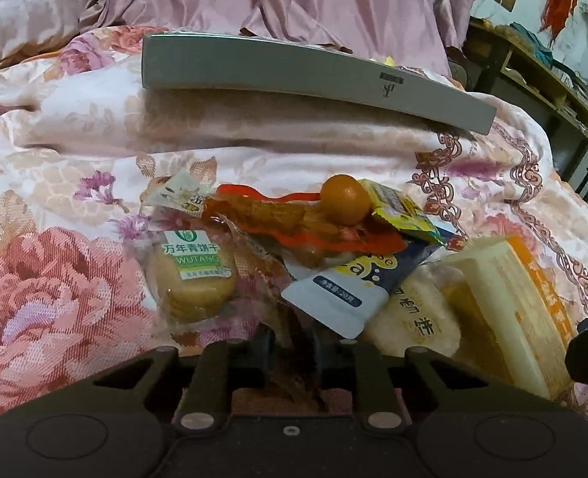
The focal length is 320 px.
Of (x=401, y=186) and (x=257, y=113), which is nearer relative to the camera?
(x=257, y=113)

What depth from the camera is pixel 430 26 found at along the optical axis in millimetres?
862

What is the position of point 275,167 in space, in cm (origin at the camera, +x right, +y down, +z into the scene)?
(-1.6, -6.4, 28.1)

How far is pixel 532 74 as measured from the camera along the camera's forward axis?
1.028 m

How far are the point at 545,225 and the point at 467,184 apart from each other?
0.168 m

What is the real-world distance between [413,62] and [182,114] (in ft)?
2.927

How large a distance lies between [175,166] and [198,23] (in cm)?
72.9

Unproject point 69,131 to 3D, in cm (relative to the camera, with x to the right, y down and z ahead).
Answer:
(-18.6, -9.2, 20.6)

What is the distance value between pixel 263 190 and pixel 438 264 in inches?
5.87

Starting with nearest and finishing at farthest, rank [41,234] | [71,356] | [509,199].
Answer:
[71,356]
[41,234]
[509,199]

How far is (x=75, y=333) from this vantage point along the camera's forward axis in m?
0.129

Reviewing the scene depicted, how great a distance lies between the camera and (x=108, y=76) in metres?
0.213

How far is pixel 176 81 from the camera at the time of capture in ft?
0.587

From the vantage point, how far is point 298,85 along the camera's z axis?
0.681 feet

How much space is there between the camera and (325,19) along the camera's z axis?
0.765 meters

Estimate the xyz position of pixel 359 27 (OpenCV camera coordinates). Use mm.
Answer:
(199, -649, 808)

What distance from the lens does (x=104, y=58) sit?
0.349 m

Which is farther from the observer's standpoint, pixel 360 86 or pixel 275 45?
pixel 360 86

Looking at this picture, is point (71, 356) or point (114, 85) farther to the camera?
point (114, 85)

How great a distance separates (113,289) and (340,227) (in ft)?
0.475

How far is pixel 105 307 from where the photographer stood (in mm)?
146

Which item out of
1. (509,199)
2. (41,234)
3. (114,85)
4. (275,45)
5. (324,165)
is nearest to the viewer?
(41,234)
